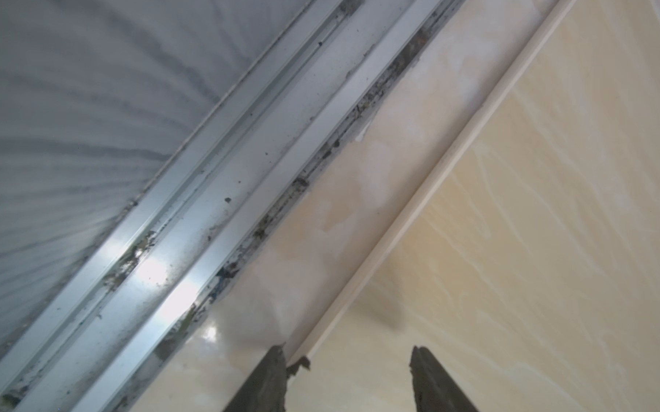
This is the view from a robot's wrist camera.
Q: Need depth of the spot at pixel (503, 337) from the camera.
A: 11.8 centimetres
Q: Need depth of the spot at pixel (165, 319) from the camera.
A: 10.9 centimetres
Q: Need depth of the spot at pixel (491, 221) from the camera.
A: 11.2 centimetres
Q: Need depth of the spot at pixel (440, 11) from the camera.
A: 10.7 centimetres
